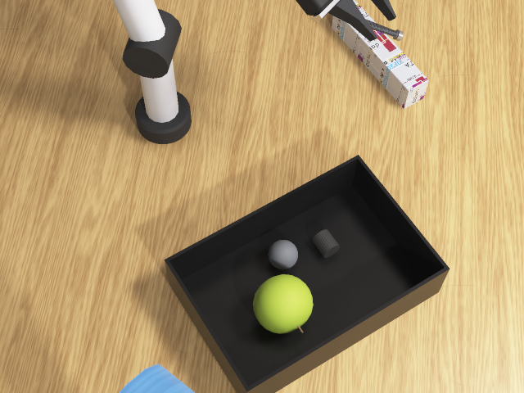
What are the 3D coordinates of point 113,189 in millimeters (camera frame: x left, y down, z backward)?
(211, -10, -1216)

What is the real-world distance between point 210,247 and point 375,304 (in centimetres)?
23.0

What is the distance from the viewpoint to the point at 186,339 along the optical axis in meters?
1.106

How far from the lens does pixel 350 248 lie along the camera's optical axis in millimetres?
1171

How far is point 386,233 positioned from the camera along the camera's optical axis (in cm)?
118.2

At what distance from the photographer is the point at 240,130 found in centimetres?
126.8

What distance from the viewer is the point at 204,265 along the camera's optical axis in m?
1.150

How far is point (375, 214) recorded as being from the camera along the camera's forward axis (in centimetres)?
119.4

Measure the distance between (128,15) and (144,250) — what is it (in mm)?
321

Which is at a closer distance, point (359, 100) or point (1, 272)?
point (1, 272)

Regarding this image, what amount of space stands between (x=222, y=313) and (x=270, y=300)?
0.311 feet

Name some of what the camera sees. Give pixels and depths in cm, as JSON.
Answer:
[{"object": "box", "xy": [385, 61], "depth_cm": 127.6}, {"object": "ball", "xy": [282, 255], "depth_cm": 112.3}]

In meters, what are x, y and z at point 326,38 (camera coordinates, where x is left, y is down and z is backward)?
(-0.102, -0.250, -1.357)

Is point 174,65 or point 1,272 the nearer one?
point 1,272

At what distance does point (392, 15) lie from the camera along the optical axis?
1003 millimetres

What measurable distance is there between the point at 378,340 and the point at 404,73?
405 millimetres

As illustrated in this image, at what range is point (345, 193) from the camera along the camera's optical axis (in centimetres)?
121.3
